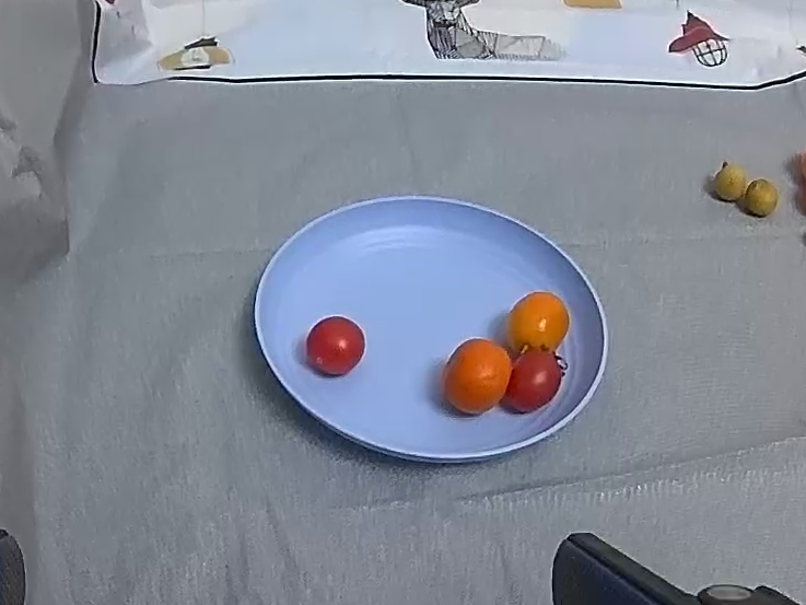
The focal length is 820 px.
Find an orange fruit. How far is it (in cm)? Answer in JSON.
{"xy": [478, 374], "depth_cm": 39.6}
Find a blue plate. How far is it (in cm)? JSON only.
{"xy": [429, 276], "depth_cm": 47.7}
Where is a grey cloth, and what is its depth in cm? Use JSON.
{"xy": [46, 364], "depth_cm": 44.1}
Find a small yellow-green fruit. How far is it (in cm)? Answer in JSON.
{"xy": [763, 196], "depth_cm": 51.0}
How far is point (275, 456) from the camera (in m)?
0.402
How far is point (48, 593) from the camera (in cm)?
35.3
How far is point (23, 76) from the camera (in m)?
0.450
